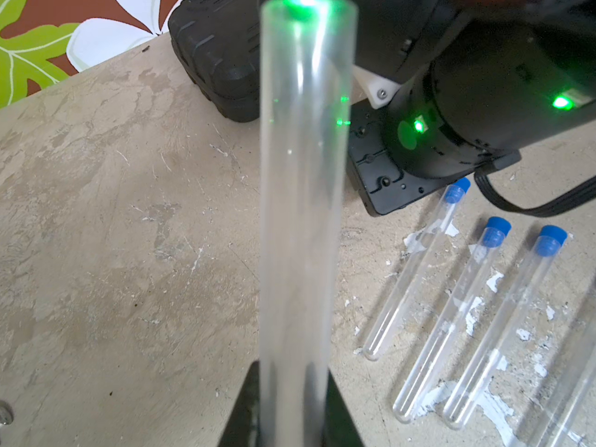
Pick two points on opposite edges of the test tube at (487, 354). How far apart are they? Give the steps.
True size ≈ 15.9 cm
Endpoints: (449, 425), (557, 227)
Size in pixels = √((557 − 449)² + (425 − 227)²) = 226 px
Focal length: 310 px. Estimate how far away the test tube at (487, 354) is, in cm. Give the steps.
Depth = focal length × true size / size in pixels = 310 × 15.9 / 226 = 21.8 cm
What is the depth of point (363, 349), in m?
0.23
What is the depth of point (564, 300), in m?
0.23
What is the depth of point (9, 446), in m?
0.22
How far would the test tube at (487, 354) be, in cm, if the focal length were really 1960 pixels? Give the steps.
Depth = focal length × true size / size in pixels = 1960 × 15.9 / 226 = 137.9 cm
